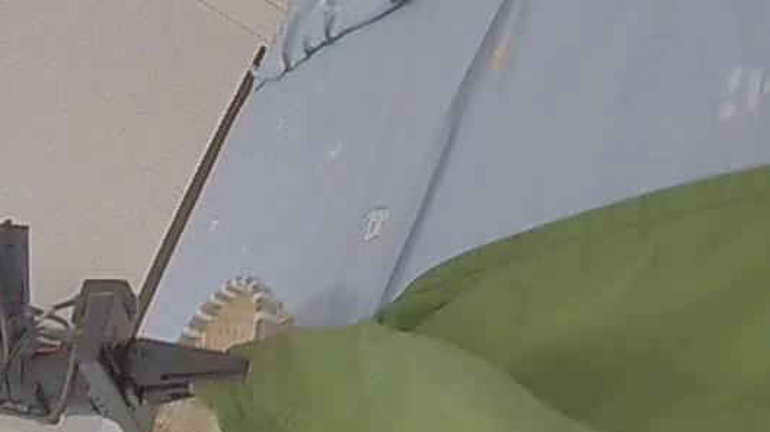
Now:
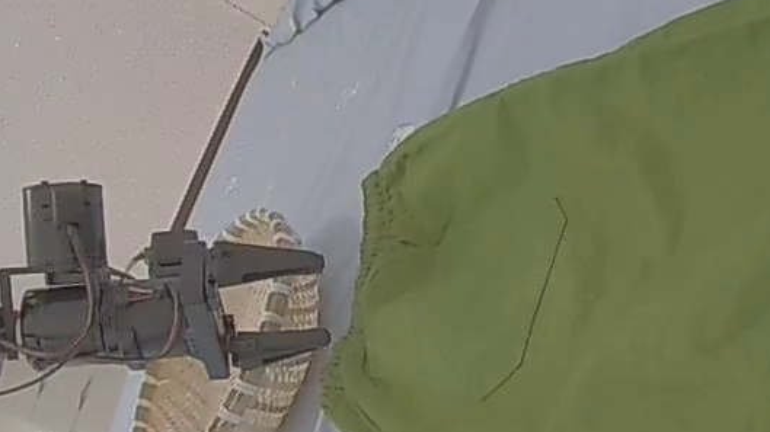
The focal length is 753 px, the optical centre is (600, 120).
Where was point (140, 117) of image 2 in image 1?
[136, 128]
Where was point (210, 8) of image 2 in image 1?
[210, 21]
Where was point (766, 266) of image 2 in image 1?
out of view
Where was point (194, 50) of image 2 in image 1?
[192, 62]
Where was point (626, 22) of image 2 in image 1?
[611, 141]
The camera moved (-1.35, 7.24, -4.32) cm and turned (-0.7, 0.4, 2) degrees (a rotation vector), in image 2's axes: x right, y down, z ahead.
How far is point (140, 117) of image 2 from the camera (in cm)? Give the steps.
In image 1: (136, 128)
Lens distortion: too large to triangulate
Depth by eye ≈ 260.6 cm
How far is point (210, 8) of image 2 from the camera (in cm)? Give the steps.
In image 1: (210, 21)
Lens distortion: too large to triangulate
Depth by eye ≈ 259.1 cm
